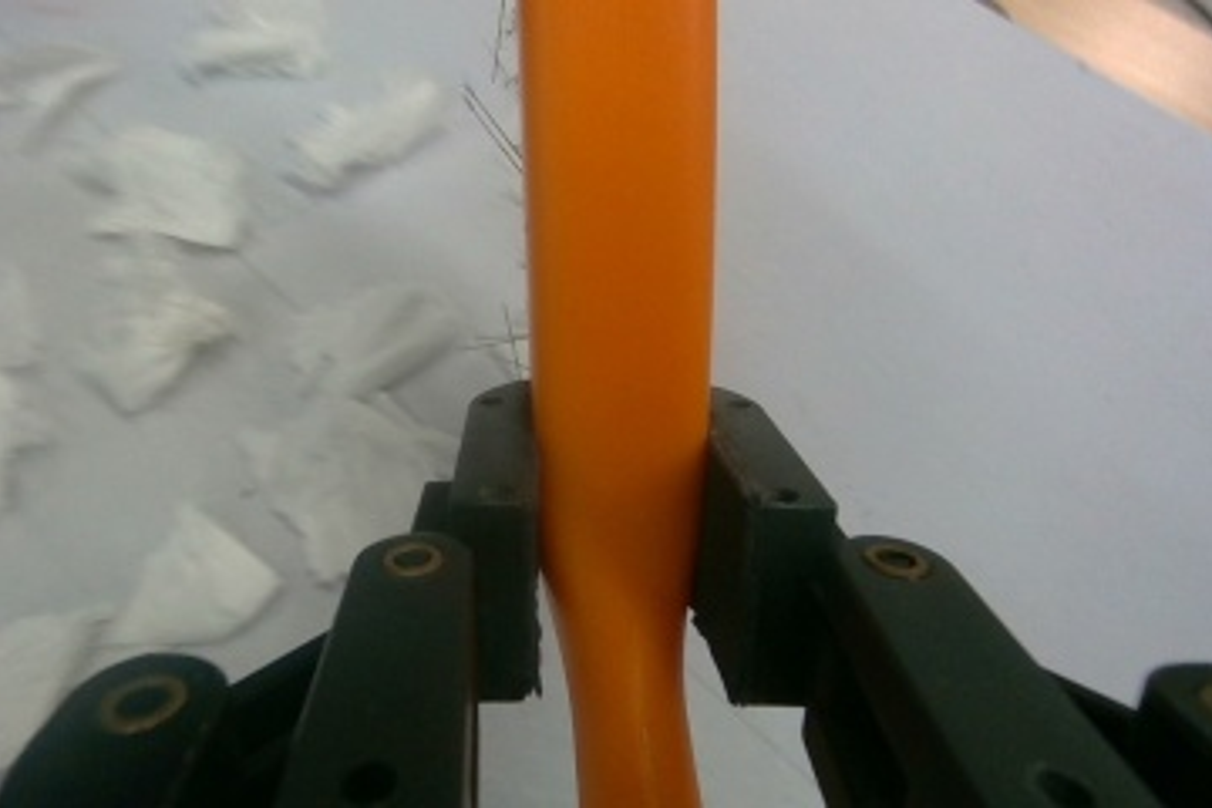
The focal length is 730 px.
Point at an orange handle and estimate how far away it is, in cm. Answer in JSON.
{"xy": [617, 55], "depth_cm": 7.8}
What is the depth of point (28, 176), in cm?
23.5
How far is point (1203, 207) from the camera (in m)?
0.27
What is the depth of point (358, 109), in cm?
25.5
